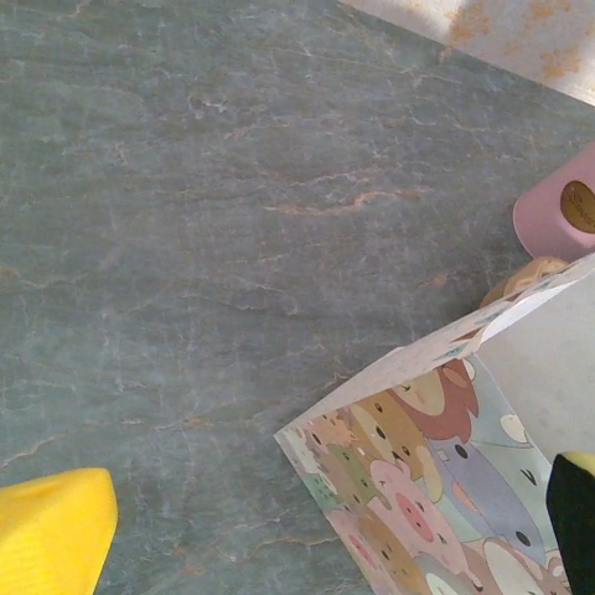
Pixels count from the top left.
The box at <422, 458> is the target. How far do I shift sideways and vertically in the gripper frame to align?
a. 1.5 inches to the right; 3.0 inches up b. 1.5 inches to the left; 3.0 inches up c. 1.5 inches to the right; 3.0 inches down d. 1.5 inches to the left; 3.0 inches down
c
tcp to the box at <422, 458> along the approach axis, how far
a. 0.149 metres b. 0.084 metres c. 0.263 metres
b
